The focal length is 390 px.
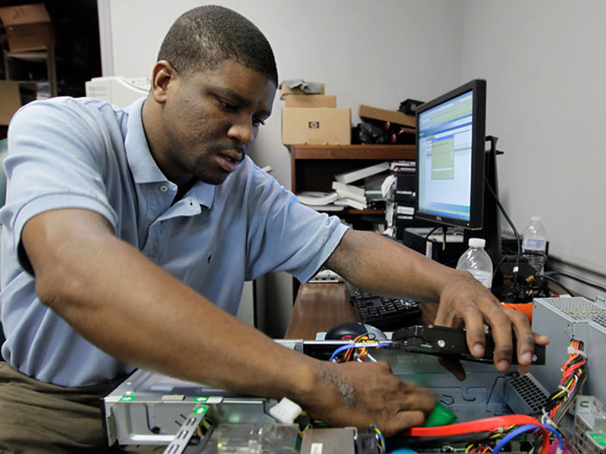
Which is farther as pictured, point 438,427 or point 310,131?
point 310,131

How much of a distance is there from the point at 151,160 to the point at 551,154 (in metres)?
1.23

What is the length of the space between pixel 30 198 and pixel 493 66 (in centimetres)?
189

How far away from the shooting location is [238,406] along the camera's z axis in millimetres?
403

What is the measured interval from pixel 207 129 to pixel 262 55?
172 millimetres

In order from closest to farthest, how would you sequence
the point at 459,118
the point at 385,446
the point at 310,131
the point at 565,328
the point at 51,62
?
the point at 385,446 < the point at 565,328 < the point at 459,118 < the point at 310,131 < the point at 51,62

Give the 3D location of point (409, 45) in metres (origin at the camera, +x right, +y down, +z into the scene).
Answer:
(0.63, -1.06, 2.26)

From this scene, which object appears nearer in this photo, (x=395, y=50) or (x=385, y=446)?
(x=385, y=446)

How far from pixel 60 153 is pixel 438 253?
1047 millimetres

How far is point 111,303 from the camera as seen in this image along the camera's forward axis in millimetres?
451

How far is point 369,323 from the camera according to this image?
0.94 m

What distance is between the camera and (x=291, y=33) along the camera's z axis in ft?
7.50

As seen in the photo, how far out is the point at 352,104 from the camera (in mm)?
2329

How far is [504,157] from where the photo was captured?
1.64 meters

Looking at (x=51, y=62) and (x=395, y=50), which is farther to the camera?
(x=51, y=62)

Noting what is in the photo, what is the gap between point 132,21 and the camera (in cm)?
234

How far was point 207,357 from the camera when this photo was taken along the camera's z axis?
43 centimetres

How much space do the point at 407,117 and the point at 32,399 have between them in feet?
6.13

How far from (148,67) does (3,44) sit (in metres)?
1.82

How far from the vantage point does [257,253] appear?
1.05 meters

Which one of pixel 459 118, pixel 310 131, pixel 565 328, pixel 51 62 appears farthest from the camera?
pixel 51 62

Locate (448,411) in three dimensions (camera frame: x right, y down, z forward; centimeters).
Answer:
(17, 22, 45)

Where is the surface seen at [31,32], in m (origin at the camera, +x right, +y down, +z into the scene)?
(-1.96, -1.42, 3.07)
